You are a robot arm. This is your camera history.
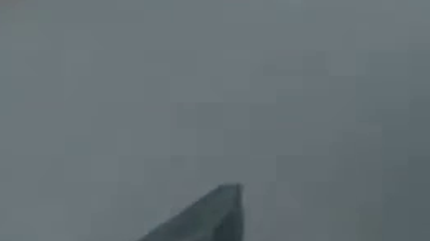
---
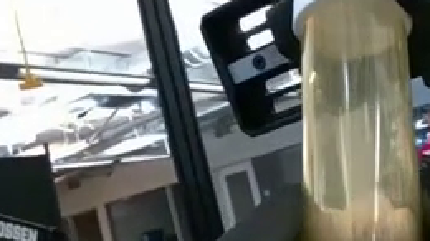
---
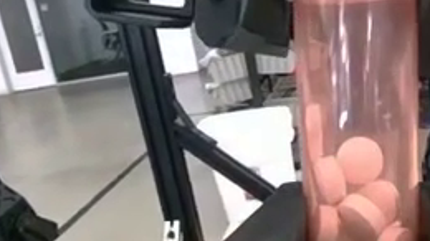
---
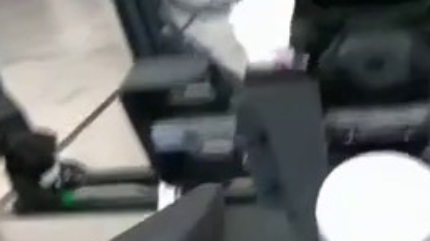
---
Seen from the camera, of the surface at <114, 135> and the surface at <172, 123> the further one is the surface at <114, 135>.
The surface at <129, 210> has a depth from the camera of seventy-three centimetres.
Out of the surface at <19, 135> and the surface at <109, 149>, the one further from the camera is the surface at <109, 149>.
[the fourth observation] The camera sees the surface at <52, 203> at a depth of seventy-seven centimetres.
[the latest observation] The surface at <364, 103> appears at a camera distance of nineteen centimetres.
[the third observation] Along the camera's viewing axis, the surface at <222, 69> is two hundred seventy-four centimetres out.
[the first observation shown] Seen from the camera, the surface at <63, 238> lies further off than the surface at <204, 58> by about four centimetres.
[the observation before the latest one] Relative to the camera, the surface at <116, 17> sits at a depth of nineteen centimetres.
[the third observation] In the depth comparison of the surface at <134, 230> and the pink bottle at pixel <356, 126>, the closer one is the pink bottle at pixel <356, 126>.
